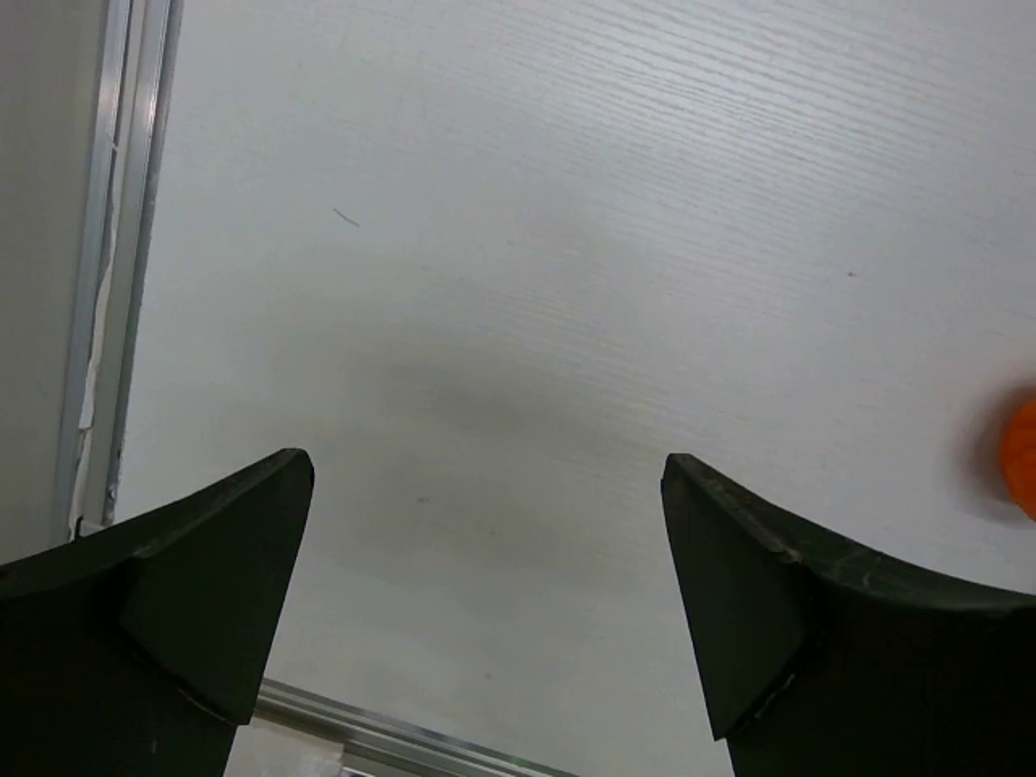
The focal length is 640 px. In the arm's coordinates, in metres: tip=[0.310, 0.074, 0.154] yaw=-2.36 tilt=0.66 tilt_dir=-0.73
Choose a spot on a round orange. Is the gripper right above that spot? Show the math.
Round orange: pixel (1020, 429)
Where the gripper would land: (512, 360)
Error right in the image ~ 0.210 m
Error up in the image ~ -0.021 m
Image right, in the arm's axes = (cos(yaw), sin(yaw)) = (cos(-2.36), sin(-2.36)) = (-0.710, -0.704)
Image up, in the arm's axes = (-sin(yaw), cos(yaw)) = (0.704, -0.710)
Move = error right * image right + error up * image up = 0.210 * (-0.710, -0.704) + (-0.021) * (0.704, -0.710) = (-0.164, -0.133) m
Target = tip + move = (0.310, 0.074) + (-0.164, -0.133) = (0.146, -0.059) m
Length of the move = sqrt((-0.164)**2 + (-0.133)**2) = 0.211 m
Lined up (within 0.02 m)? 0.211 >= 0.02, so no
